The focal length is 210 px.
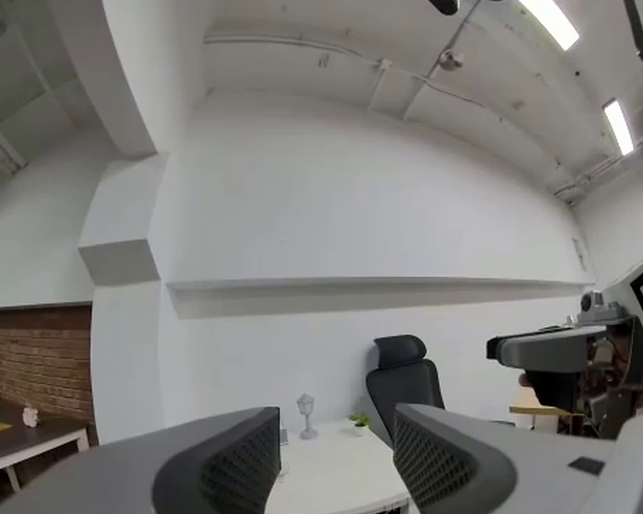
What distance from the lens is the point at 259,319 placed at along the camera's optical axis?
1052 millimetres

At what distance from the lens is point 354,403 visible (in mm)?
952

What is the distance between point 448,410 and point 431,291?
817 millimetres

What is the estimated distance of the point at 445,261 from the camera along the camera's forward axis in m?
1.25

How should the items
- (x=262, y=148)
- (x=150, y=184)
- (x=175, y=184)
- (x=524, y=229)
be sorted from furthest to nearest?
(x=524, y=229), (x=262, y=148), (x=175, y=184), (x=150, y=184)

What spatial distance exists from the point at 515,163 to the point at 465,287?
232.0 centimetres

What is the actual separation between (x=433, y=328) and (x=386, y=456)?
3.037 ft

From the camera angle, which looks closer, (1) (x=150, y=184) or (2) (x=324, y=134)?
(1) (x=150, y=184)

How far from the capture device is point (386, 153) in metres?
1.56

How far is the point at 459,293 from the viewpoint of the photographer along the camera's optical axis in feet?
4.51

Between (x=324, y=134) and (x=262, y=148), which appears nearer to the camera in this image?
(x=262, y=148)

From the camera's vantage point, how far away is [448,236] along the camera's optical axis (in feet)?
4.41

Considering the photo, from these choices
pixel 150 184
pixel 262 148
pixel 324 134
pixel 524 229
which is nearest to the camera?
pixel 150 184

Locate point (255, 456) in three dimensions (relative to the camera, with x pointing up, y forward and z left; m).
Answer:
(-0.088, 0.068, 0.032)

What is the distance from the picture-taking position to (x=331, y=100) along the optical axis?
5.721 ft

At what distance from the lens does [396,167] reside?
4.974 feet

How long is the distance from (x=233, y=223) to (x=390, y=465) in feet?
3.98

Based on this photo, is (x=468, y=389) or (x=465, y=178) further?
(x=465, y=178)

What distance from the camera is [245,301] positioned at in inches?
42.42

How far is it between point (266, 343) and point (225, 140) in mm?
1306

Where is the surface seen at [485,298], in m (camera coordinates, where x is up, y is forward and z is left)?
(-0.292, 1.414, -1.318)

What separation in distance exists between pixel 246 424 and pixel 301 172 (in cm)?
136.4

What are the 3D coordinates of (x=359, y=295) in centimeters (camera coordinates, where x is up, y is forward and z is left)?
(-22.4, 121.1, -22.3)
